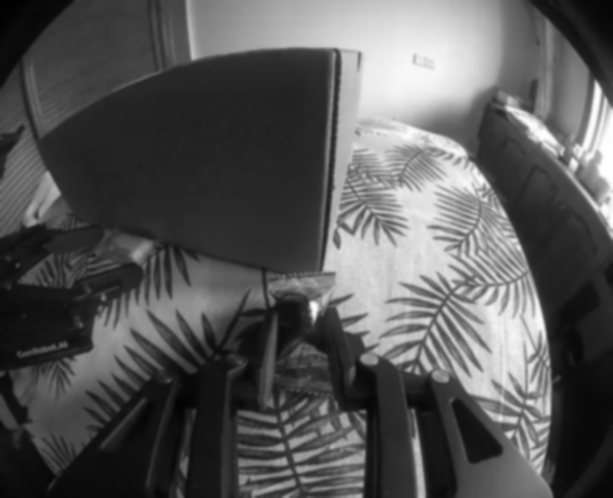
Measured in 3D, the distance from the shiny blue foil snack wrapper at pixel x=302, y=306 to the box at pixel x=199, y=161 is 8 cm.
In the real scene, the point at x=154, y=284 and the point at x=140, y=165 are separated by 9 cm, point to point.
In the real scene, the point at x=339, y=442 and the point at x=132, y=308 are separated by 15 cm, point to point.
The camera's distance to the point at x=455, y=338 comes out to 12 cm.
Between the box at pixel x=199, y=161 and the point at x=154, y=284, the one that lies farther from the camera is the point at x=154, y=284.
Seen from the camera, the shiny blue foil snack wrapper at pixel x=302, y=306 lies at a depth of 11 cm.
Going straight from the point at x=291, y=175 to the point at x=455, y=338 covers 13 cm.
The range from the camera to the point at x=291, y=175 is 9 cm.
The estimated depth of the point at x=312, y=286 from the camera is 11 cm.
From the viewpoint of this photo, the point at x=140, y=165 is 10 cm away.
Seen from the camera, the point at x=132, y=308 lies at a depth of 13 cm.
